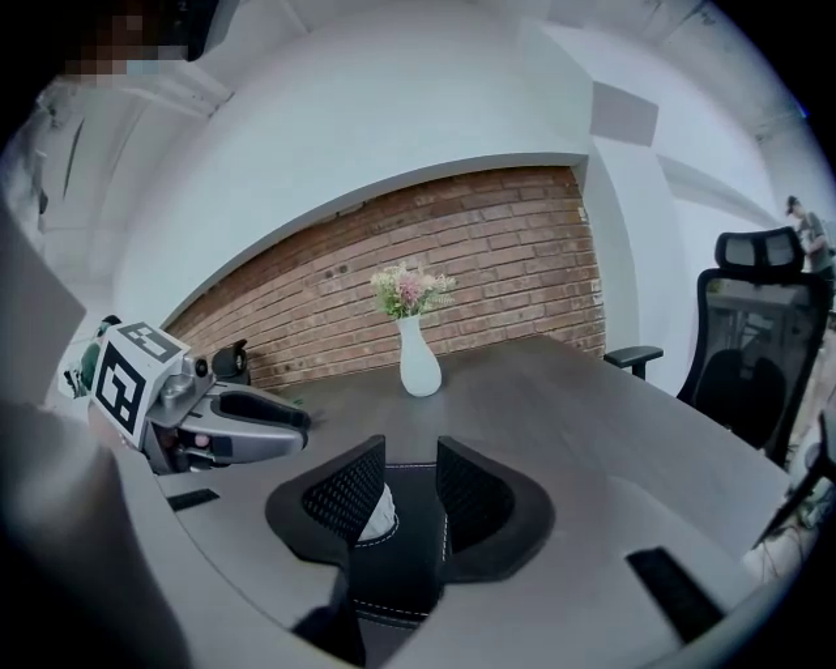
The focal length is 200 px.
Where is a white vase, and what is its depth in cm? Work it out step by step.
Pixel: (419, 366)
Edge pixels: (400, 360), (432, 352)
Span in pixels = √((432 - 400)² + (360 - 352)²) = 33 px
True span ≈ 8.2 cm
Distance = focal length × true span / span in pixels = 200 × 8.2 / 33 = 49.7 cm
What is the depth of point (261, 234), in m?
0.633
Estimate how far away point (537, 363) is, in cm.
49.5
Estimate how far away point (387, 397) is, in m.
0.535
